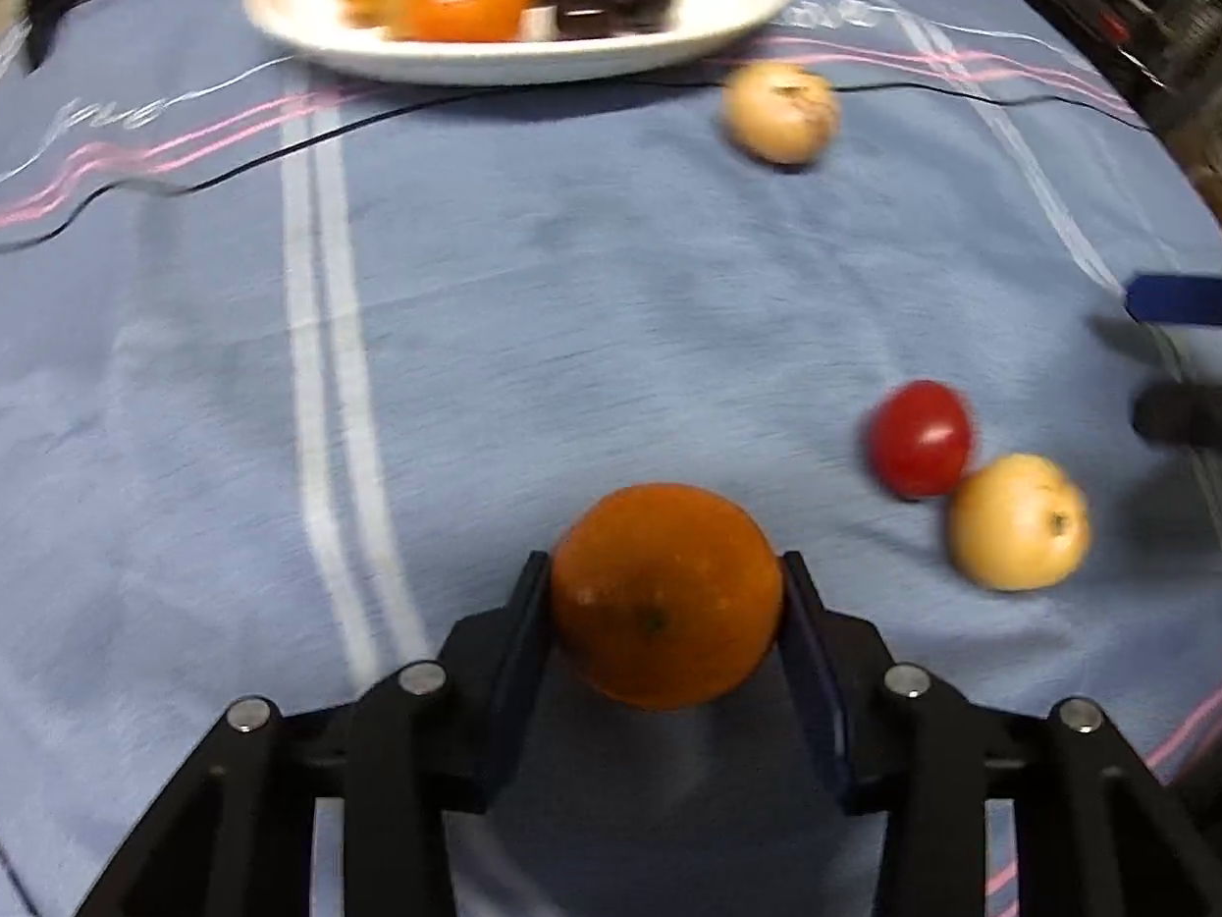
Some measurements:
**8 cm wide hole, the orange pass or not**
yes

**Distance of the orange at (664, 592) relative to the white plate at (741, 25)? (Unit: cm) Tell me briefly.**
~19.9 cm

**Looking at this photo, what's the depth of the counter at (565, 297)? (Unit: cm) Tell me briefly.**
16.9 cm.

